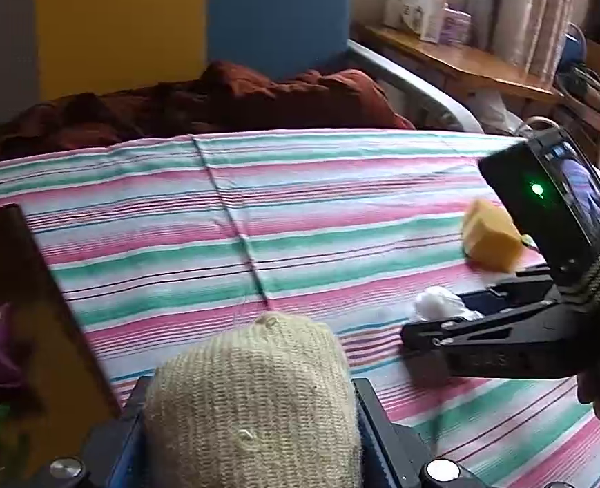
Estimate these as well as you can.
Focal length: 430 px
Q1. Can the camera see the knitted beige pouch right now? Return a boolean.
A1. true

